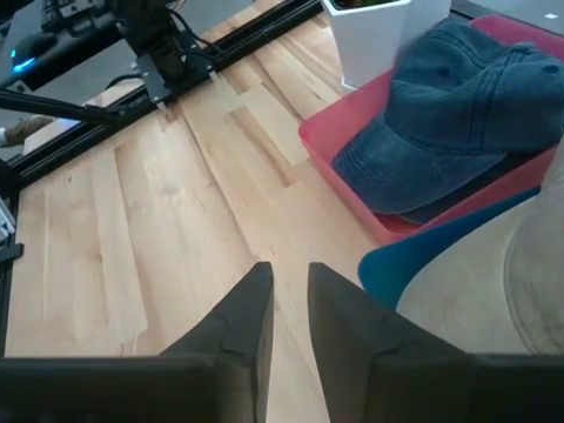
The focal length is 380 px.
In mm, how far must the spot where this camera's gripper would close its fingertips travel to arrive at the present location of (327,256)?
287

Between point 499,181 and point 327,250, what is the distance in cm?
16.5

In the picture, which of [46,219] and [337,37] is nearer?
[337,37]

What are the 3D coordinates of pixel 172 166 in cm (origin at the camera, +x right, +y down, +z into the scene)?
(-16.6, -6.8, 56.5)

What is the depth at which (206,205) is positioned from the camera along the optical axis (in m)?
0.49

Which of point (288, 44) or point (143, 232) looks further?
point (288, 44)

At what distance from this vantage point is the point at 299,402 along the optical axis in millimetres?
317

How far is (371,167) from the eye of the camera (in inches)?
14.90

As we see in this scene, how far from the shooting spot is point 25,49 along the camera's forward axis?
883 mm

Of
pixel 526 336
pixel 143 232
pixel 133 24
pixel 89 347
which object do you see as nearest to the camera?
pixel 526 336

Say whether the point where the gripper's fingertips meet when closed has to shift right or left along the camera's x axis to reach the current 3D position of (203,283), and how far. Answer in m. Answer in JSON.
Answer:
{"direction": "left", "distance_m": 0.090}

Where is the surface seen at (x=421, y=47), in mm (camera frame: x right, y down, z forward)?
(138, -163, 390)

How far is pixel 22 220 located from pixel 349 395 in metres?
0.70

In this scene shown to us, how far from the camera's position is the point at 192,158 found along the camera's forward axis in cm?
56.2

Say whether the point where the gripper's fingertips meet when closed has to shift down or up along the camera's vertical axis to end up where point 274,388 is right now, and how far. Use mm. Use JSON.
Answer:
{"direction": "down", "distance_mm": 134}

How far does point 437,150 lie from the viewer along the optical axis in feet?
1.13

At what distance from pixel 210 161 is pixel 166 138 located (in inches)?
4.89

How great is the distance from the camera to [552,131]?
293 millimetres

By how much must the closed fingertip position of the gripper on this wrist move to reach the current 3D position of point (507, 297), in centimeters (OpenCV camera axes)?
(13.5, 3.4, 13.4)

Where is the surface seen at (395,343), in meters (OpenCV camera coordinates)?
(0.018, 0.022, 0.063)

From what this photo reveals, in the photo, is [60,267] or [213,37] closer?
[60,267]

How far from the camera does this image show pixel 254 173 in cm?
50.0

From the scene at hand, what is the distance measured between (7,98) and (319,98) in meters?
0.49

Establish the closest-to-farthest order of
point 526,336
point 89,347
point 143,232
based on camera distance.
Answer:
point 526,336 → point 89,347 → point 143,232

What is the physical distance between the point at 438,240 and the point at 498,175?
0.302ft

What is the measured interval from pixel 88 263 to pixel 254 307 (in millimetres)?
496

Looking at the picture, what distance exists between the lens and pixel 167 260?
45.6cm
